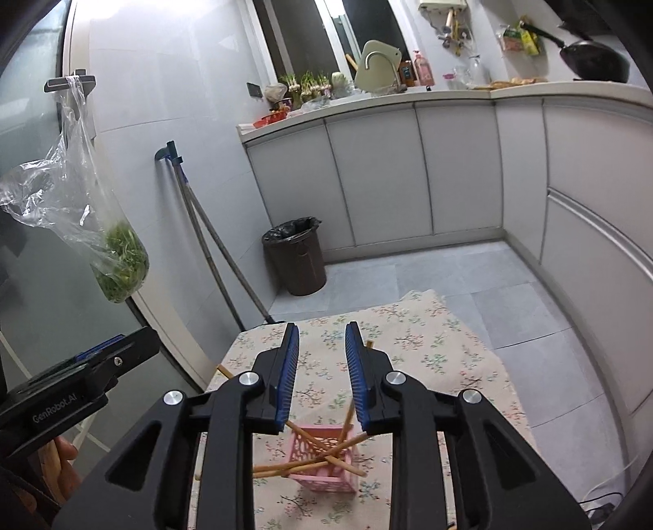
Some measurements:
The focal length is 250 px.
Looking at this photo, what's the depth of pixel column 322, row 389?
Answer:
41.3 centimetres
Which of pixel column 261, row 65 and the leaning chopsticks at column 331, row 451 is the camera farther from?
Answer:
Pixel column 261, row 65
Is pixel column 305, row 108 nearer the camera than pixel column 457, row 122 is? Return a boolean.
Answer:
False
